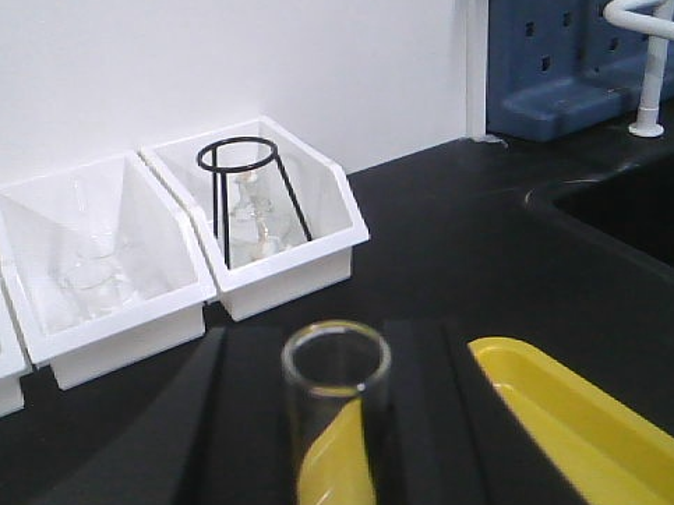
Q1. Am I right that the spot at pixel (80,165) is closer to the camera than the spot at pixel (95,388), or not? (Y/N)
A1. N.

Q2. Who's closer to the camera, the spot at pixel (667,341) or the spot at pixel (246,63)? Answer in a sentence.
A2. The nearer to the camera, of the spot at pixel (667,341) and the spot at pixel (246,63), is the spot at pixel (667,341).

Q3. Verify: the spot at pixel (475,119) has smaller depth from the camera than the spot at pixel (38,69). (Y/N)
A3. N.

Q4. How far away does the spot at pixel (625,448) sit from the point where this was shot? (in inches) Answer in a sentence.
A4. The camera is separated from the spot at pixel (625,448) by 19.1in.

